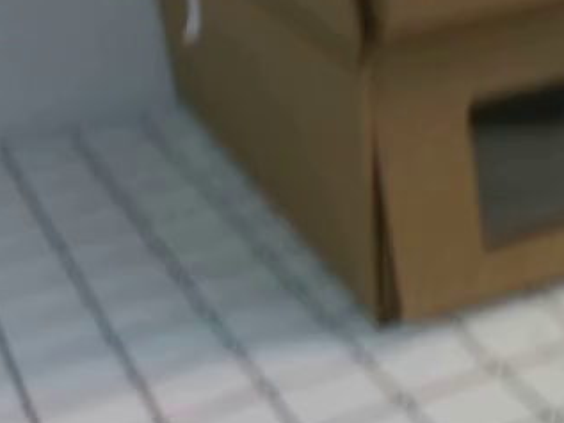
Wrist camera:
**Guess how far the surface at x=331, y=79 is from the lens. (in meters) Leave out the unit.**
0.476

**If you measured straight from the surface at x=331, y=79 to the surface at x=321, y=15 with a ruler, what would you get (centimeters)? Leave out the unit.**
2.7

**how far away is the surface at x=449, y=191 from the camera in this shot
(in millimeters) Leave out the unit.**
478

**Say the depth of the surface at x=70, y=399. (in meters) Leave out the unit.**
0.485

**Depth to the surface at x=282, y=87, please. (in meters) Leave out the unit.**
0.548

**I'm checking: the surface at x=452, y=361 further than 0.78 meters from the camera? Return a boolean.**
false

